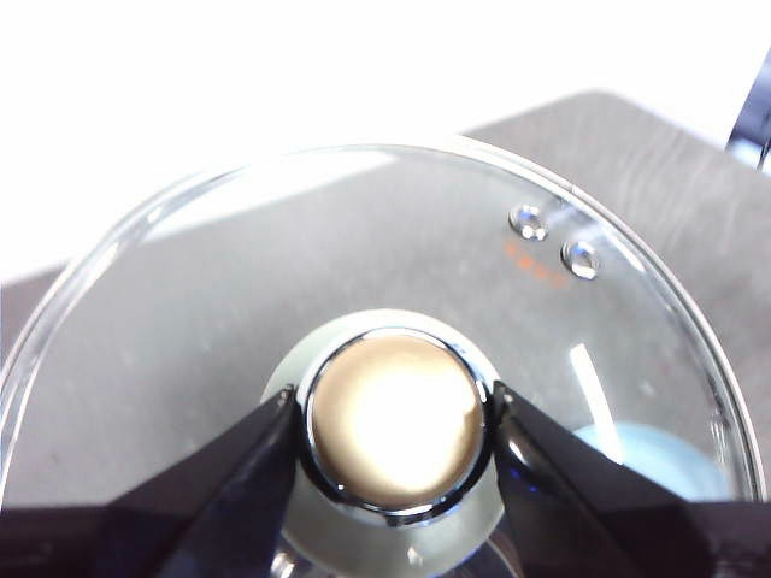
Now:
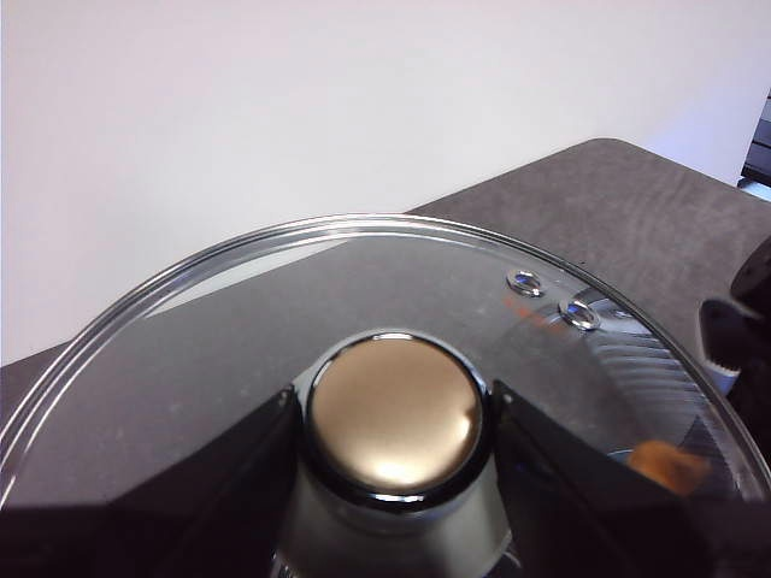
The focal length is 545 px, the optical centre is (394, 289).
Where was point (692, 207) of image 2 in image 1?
[685, 169]
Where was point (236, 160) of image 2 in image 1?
[205, 85]
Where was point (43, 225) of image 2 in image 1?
out of view
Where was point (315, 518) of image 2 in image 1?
moved
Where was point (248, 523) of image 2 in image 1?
on the gripper
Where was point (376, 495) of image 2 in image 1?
moved
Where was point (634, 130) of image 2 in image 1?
[630, 84]
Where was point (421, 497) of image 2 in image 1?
moved
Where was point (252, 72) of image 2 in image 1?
out of view
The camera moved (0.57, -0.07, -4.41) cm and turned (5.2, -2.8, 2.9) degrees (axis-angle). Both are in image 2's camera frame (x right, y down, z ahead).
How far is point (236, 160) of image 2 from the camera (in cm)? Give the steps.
Match in image 1: (205, 85)
Lens distortion: small
Corrected for the turn = (205, 85) rotated by (-5.2, 2.8, -2.9) degrees = (231, 151)
Shift in y = 151 − 160 = -9 px, too small to triangulate
Depth ≈ 75.6 cm
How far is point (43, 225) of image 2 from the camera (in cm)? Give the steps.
Match in image 1: out of view, so can't triangulate
Depth ≈ 66.0 cm
